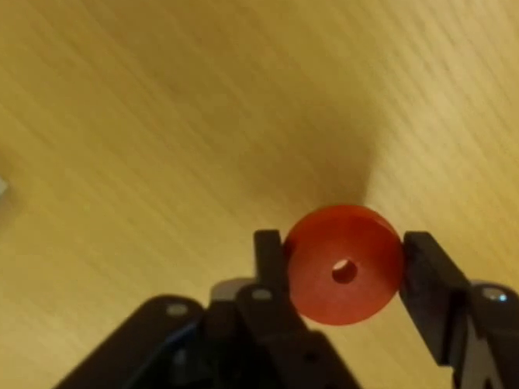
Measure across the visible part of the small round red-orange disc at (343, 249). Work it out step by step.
Real size ≈ 3.5 cm
Edge pixels: (338, 206), (352, 322)
Size in pixels = √((352 − 338)² + (322 − 206)²) = 117 px
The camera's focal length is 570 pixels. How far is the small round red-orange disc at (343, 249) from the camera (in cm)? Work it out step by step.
Depth = focal length × real size ÷ size in pixels = 570 × 3.5 ÷ 117 = 17.1 cm
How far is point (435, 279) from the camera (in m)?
0.142
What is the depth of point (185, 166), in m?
0.186
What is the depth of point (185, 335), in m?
0.111
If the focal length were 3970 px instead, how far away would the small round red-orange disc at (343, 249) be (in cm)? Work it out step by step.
Depth = focal length × real size ÷ size in pixels = 3970 × 3.5 ÷ 117 = 118.8 cm
